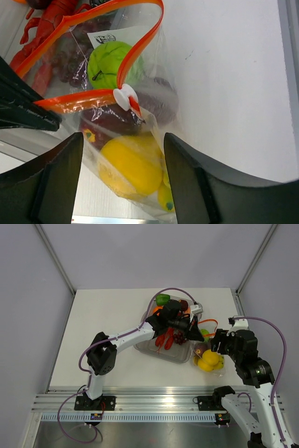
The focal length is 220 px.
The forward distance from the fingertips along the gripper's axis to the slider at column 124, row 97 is 2.3 cm.
